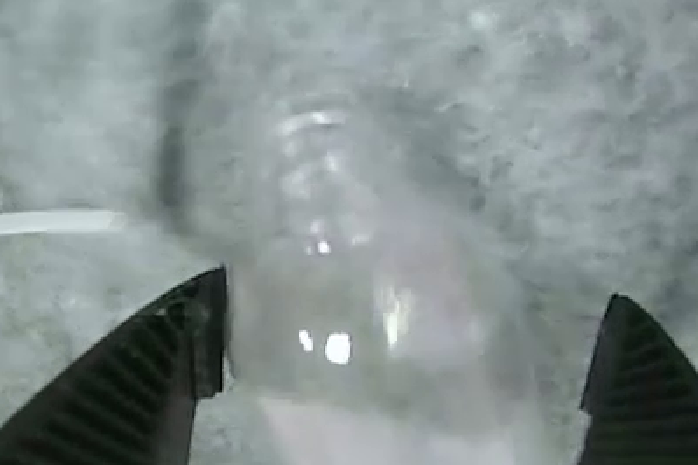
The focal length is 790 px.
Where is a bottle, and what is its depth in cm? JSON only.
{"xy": [378, 340], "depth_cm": 13.9}
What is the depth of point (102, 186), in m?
0.139
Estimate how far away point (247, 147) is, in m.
0.135
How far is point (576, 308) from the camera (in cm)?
14.5
